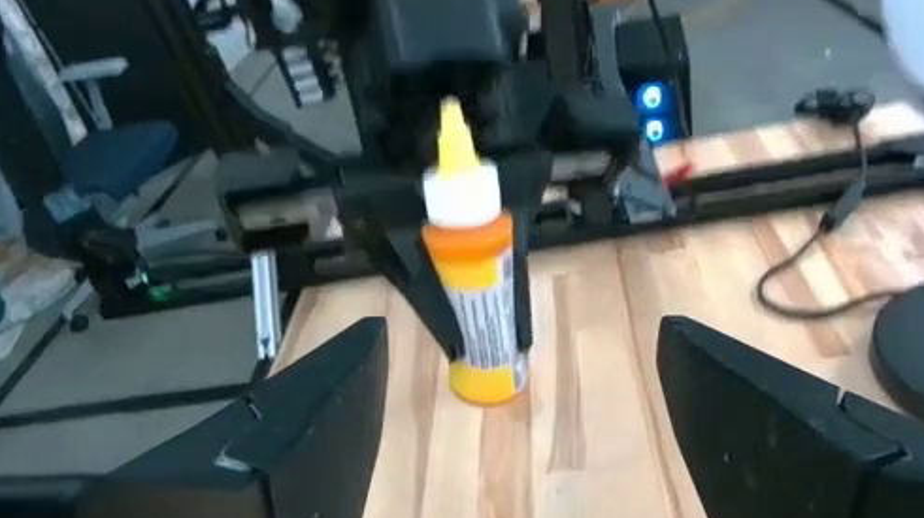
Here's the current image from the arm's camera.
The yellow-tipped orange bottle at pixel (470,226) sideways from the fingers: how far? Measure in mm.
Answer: 14 millimeters to the left, roughly.
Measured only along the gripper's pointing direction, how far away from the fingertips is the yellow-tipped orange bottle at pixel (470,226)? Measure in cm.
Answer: Close to 10.9 centimeters.
